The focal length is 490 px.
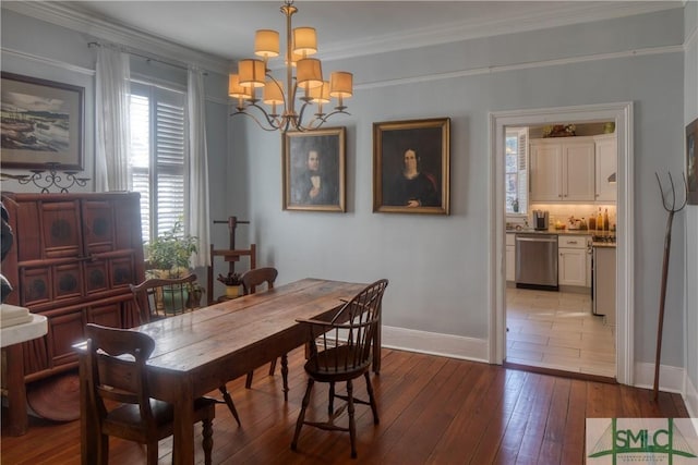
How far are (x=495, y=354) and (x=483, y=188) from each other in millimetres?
1436

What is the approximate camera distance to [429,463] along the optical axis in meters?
2.67

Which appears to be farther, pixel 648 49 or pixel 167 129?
pixel 167 129

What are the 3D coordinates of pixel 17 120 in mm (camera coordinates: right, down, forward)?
(-2380, -808, 3506)

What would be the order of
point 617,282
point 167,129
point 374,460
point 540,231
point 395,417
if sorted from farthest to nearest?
point 540,231
point 167,129
point 617,282
point 395,417
point 374,460

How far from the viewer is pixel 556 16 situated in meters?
3.84

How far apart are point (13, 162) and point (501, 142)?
12.3 ft

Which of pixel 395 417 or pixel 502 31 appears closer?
pixel 395 417

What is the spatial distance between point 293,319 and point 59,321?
165 cm

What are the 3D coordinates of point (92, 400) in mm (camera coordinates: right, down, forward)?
(-1175, 768, 2230)

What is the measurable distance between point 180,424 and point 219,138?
3830 millimetres

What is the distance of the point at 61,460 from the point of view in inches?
106

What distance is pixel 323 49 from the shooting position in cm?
473

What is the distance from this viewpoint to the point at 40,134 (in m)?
3.64

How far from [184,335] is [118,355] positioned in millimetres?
419

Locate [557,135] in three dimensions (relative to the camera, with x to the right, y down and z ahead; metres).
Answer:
(3.33, -1.55, 7.77)

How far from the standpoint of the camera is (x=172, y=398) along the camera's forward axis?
6.81ft

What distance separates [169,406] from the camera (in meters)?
2.31

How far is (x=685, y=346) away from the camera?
3.53 m

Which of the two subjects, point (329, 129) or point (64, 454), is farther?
point (329, 129)

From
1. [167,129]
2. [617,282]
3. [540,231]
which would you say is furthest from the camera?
[540,231]

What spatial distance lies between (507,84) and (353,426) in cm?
299

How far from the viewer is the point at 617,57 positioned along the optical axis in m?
3.71
